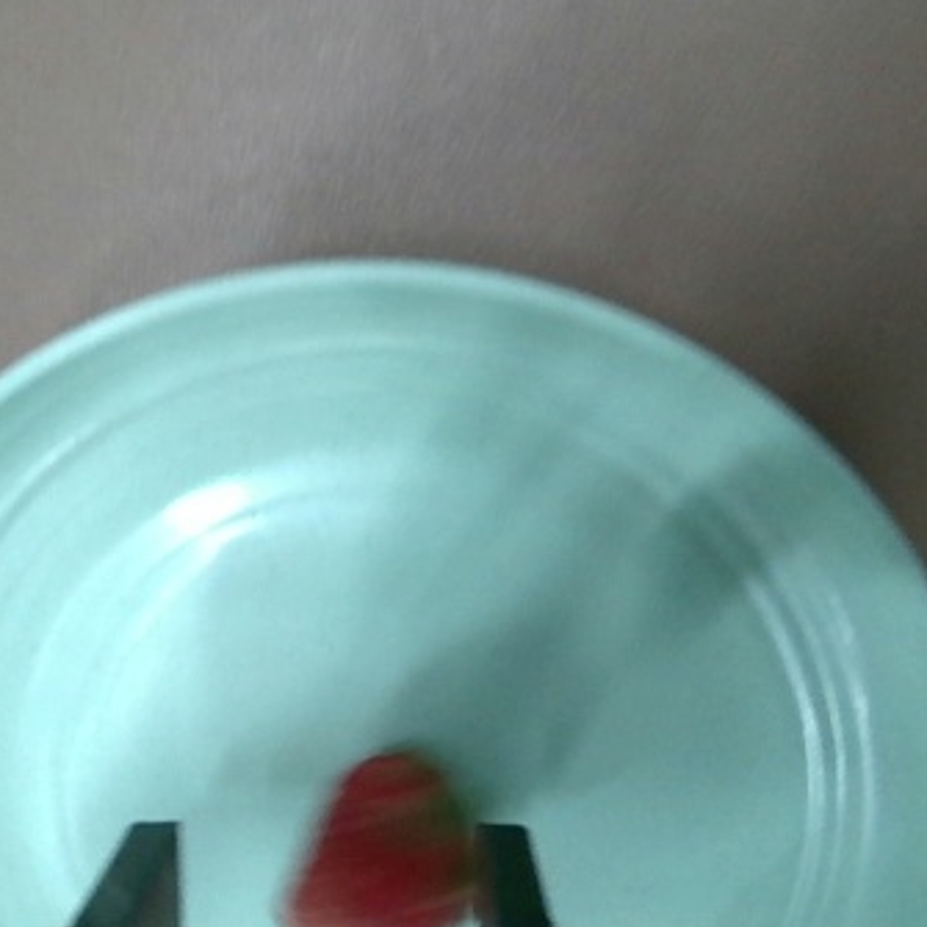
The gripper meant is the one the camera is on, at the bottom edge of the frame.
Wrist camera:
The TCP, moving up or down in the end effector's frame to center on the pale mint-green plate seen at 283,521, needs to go 5.3 centimeters up.
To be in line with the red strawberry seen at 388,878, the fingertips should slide 1.0 centimeters right.
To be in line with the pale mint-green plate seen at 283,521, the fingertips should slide 0.8 centimeters left.
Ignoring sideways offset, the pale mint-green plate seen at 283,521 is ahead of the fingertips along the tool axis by 2.4 centimeters.
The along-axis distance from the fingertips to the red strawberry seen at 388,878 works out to 1.4 centimeters.
